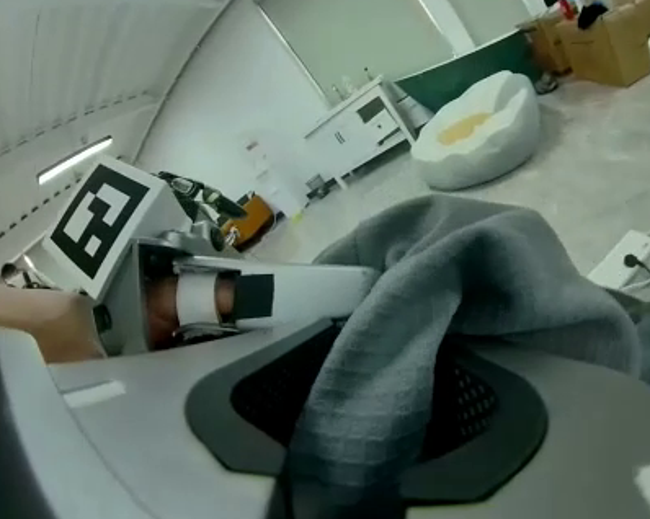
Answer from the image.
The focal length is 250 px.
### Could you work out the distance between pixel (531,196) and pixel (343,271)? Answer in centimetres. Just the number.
105.4

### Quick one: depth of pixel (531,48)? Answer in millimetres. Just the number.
1082

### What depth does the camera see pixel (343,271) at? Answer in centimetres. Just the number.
11.9

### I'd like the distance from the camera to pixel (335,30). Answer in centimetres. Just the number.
192.7

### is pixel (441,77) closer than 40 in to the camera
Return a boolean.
False

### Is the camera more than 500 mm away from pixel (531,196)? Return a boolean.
True

